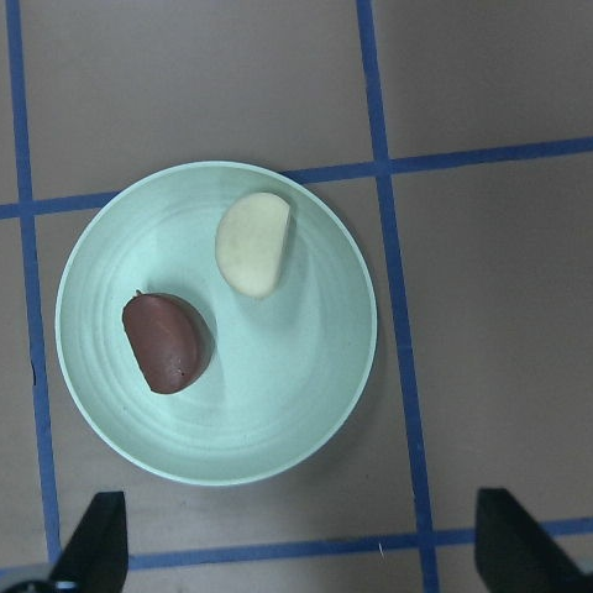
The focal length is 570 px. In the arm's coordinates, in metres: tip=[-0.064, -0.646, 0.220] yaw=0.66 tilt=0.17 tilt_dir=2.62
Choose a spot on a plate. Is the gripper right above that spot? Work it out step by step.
Plate: at (283, 379)
Where the gripper would land: (294, 405)
Offset right in the image: about -0.007 m
Offset up in the image: about 0.016 m
Image right, in the arm's axes = (cos(yaw), sin(yaw)) = (cos(0.66), sin(0.66)) = (0.790, 0.613)
Image up, in the arm's axes = (-sin(yaw), cos(yaw)) = (-0.613, 0.790)
Move = offset right * image right + offset up * image up = -0.007 * (0.790, 0.613) + 0.016 * (-0.613, 0.790) = (-0.015, 0.008) m
Goal = tip + move = (-0.064, -0.646) + (-0.015, 0.008) = (-0.079, -0.638) m
Distance to move = sqrt((-0.015)^2 + 0.008^2) = 0.017 m
Lined up (within 0.02 m)? 0.017 < 0.02, so yes
